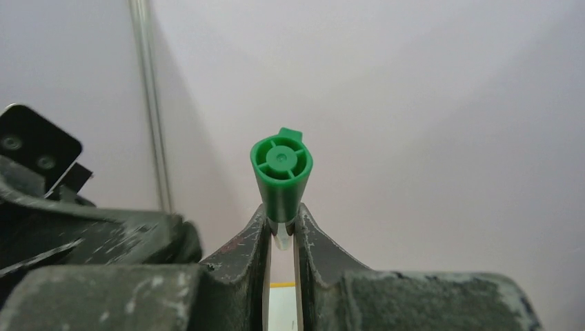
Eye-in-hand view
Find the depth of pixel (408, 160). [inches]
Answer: 25.7 in.
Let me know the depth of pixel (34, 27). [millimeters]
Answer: 595 mm.
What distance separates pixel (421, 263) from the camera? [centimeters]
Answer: 68.0 cm.
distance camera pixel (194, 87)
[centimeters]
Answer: 80.2 cm.
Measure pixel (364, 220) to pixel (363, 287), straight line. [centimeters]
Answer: 70.2 cm.
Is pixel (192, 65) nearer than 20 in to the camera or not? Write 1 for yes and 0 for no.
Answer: 0
